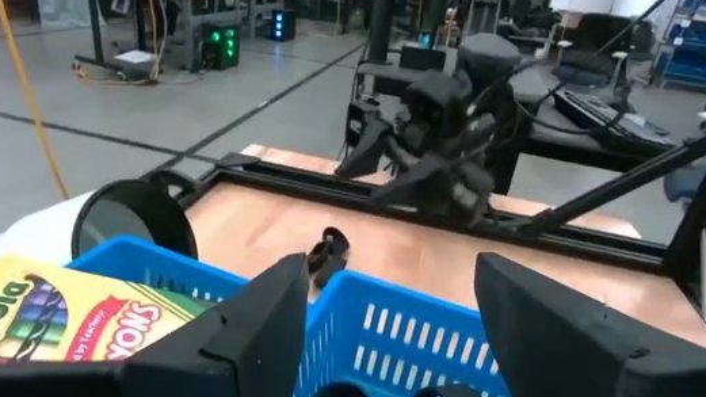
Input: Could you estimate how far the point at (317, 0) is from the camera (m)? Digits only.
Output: 5.85
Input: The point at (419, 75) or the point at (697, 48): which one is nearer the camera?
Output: point at (419, 75)
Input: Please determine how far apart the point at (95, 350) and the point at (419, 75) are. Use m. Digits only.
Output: 0.97
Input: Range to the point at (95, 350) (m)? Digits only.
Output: 0.16
